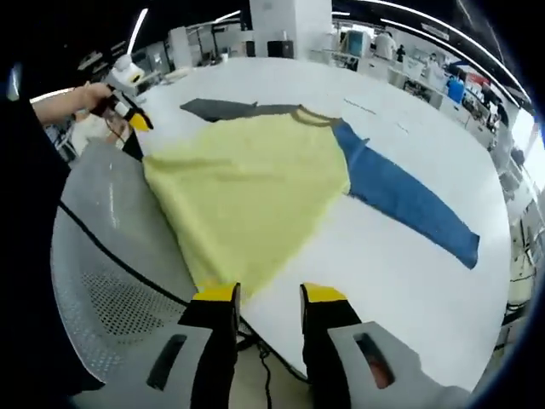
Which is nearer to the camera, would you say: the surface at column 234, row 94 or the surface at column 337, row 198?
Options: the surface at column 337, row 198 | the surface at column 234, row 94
the surface at column 337, row 198
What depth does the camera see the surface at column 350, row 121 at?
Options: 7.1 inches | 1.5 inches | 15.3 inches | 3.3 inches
15.3 inches
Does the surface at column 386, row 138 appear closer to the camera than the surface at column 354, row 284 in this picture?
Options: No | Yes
No
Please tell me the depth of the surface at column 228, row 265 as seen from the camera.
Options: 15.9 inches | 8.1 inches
8.1 inches
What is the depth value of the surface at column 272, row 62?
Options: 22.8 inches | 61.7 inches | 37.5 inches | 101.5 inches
37.5 inches
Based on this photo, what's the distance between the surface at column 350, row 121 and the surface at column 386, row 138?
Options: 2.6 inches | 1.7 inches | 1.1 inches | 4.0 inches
4.0 inches
